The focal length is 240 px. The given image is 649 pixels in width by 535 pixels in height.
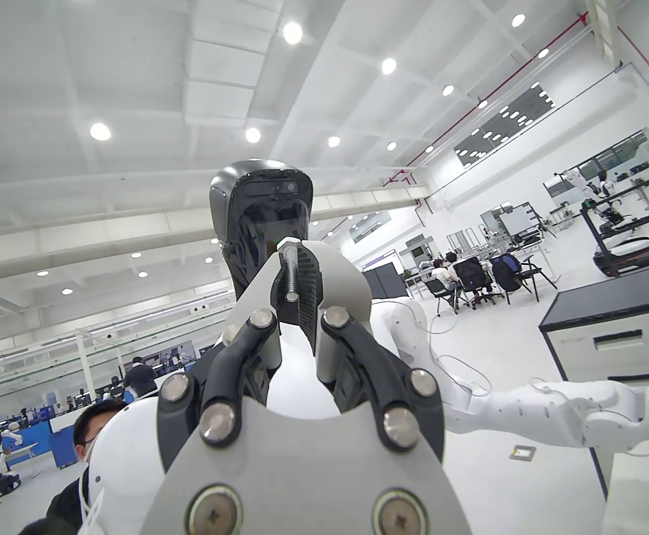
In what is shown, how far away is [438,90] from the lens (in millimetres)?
4550

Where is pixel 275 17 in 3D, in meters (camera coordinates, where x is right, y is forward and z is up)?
(-0.379, 2.566, 2.707)

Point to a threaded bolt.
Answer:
(288, 277)

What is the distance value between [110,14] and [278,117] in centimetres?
227.6

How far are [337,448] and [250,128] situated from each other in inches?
174.71

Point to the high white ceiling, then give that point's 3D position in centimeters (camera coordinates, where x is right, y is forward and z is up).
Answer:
(152,61), at (-172.2, 255.4, 218.9)

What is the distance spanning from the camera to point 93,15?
198.2 centimetres

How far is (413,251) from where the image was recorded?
631.7 centimetres

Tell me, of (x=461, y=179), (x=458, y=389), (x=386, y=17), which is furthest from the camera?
(x=461, y=179)

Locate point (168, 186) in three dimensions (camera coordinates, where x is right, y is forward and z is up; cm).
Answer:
(-243.1, 416.7, 125.1)

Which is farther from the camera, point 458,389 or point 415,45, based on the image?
point 415,45

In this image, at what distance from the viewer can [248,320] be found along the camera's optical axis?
0.087 metres

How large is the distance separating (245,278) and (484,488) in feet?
5.708

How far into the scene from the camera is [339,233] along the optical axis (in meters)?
6.840

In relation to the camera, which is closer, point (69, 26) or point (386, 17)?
point (69, 26)

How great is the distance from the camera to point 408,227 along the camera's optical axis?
21.821 ft

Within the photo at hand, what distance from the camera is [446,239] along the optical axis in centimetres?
611.3

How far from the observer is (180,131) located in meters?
3.425

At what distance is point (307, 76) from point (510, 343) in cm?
427.4
